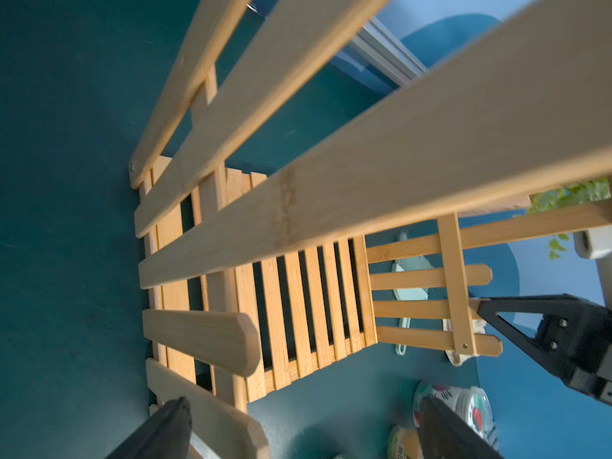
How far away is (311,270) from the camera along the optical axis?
30.1 cm

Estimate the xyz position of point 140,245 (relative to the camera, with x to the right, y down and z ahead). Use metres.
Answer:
(-0.135, 0.013, 0.216)

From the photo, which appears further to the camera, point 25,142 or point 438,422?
point 25,142

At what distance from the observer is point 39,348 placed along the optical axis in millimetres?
167

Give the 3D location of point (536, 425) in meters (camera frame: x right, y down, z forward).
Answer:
(0.554, 0.439, 0.605)

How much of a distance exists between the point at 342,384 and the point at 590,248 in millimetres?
285

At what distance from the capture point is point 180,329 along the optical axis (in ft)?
0.459

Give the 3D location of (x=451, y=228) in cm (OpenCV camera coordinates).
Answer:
(15.5, 0.0, 28.6)

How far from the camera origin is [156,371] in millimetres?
176

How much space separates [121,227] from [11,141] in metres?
0.077

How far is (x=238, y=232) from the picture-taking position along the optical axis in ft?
0.319

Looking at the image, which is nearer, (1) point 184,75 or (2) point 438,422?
(2) point 438,422

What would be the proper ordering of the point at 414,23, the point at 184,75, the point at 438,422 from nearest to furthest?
the point at 438,422, the point at 184,75, the point at 414,23

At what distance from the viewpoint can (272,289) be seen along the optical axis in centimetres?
25.5

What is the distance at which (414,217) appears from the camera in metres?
0.054

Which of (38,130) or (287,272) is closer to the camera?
(38,130)

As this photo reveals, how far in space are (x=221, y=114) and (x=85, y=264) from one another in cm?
17.1

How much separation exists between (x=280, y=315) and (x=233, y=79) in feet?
0.671

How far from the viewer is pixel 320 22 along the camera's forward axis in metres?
0.064

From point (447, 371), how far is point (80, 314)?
617mm

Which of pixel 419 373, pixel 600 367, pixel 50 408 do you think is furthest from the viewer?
pixel 419 373

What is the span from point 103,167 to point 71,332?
11.5 centimetres

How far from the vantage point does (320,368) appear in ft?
0.928
